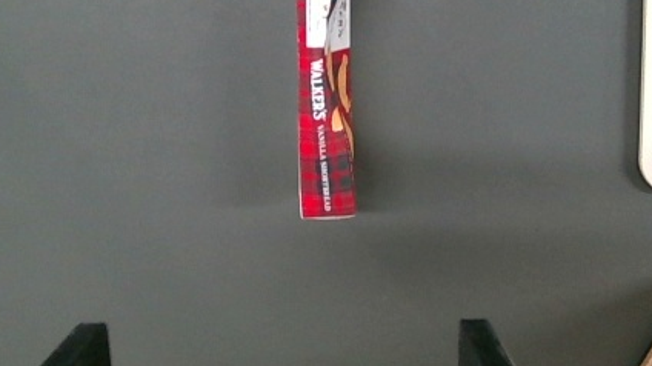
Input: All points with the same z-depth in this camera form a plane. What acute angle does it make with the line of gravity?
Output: 74 deg.
